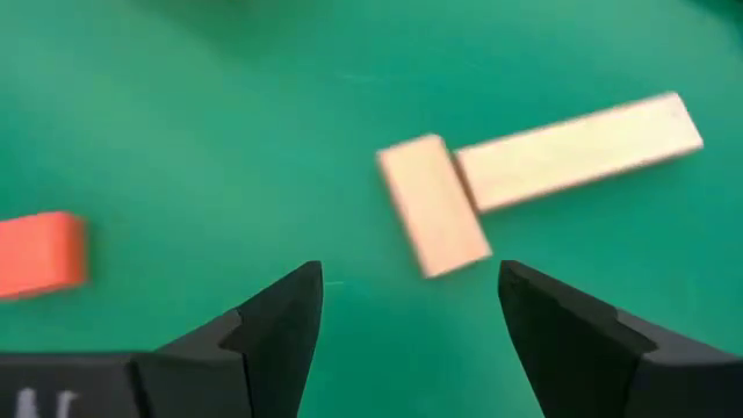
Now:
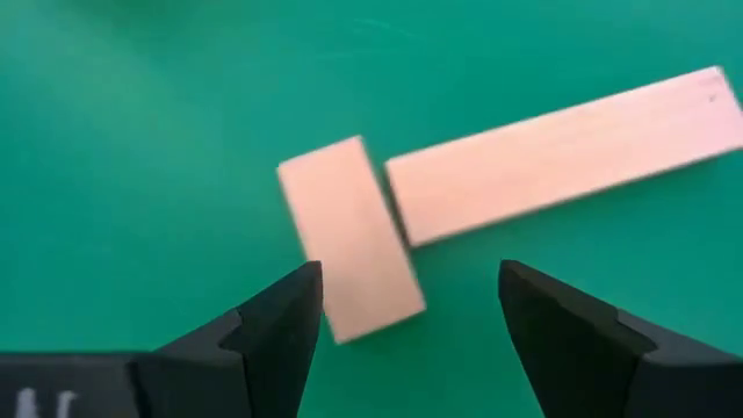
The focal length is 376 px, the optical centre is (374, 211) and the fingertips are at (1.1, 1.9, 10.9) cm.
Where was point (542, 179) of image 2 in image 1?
[565, 168]
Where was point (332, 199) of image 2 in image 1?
[423, 176]
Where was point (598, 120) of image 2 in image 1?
[599, 127]
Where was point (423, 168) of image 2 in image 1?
[484, 159]
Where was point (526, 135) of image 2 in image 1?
[552, 137]
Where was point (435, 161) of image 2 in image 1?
[492, 154]
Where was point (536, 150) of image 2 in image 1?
[560, 148]
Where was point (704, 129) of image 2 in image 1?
[669, 134]
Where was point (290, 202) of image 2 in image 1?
[391, 178]
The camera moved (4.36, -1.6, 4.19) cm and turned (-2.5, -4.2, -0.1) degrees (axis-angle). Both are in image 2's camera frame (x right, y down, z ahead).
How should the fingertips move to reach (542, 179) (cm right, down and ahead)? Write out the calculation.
Same point in image 1: (565, 168)
Lens distortion: small
Without the rotation = (565, 168) rotated by (2.5, 4.2, 0.1) degrees = (603, 150)
Shift in x = 603 - 542 = 61 px
Pixels from centre = 603 - 374 = 229 px
Depth = (focal length · move right - pixels from centre · move ahead) / shift = (376 · 4.36 - 229 · 4.19) / 61 = (1639.36 - 959.51) / 61 = 679.85 / 61 = 11.1 cm
Right of the camera = (x - centre x) · depth / focal length = (542 - 374) · 11.1 / 376 = 5.0 cm
Down from the camera = (y - centre y) · depth / focal length = (179 - 211) · 11.1 / 376 = -0.9 cm
Offset = (right, down, depth) - fingertips = (5.0, -0.9, 11.1) - (1.1, 1.9, 10.9) = (3.9, -2.8, 0.2) cm
Between the fingers? no
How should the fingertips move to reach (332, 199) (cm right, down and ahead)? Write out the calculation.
Same point in image 1: (423, 176)
Lens distortion: small
Without the rotation = (423, 176) rotated by (2.5, 4.2, 0.1) degrees = (452, 159)
Shift in x = 452 - 332 = 120 px
Pixels from centre = 452 - 374 = 78 px
Depth = (focal length · move right - pixels from centre · move ahead) / shift = (376 · 4.36 - 78 · 4.19) / 120 = (1639.36 - 326.82) / 120 = 1312.54 / 120 = 10.9 cm
Right of the camera = (x - centre x) · depth / focal length = (332 - 374) · 10.9 / 376 = -1.2 cm
Down from the camera = (y - centre y) · depth / focal length = (199 - 211) · 10.9 / 376 = -0.3 cm
Offset = (right, down, depth) - fingertips = (-1.2, -0.3, 10.9) - (1.1, 1.9, 10.9) = (-2.3, -2.2, 0.0) cm
Between the fingers? no
